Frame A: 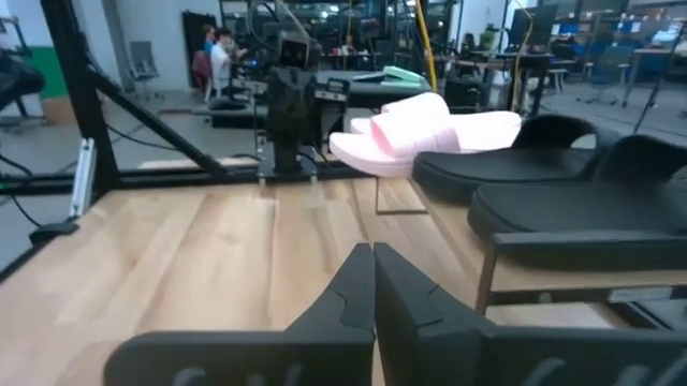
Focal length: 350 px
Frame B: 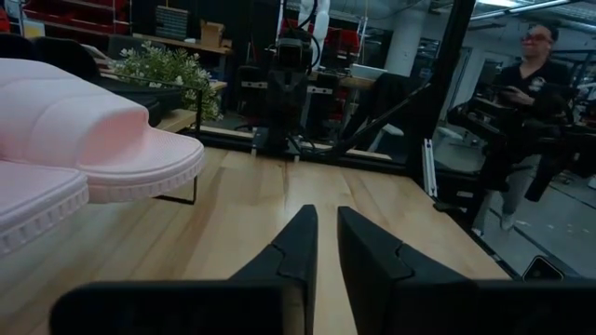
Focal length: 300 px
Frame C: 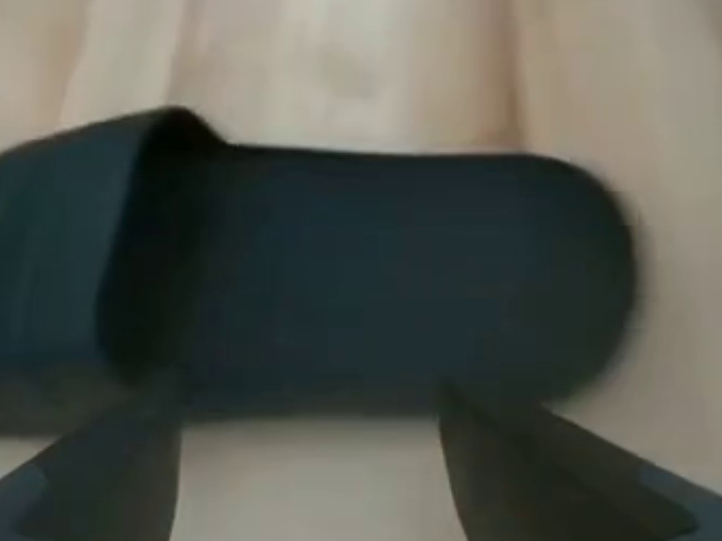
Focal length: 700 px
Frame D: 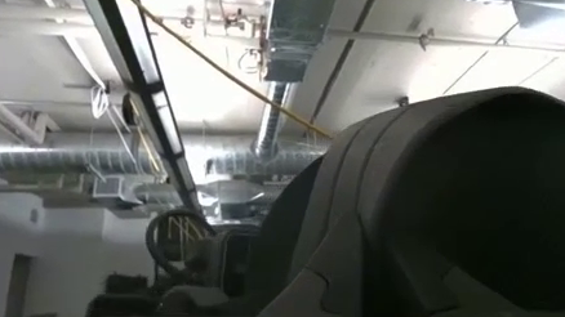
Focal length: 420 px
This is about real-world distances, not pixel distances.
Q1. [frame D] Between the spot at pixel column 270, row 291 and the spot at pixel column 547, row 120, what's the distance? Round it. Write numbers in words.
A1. eleven centimetres

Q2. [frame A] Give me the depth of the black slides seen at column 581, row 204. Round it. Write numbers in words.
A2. twenty-four centimetres

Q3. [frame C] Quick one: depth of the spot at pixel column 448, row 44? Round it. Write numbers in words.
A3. twenty-eight centimetres

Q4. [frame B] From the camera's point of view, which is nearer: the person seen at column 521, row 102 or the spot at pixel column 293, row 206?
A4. the spot at pixel column 293, row 206

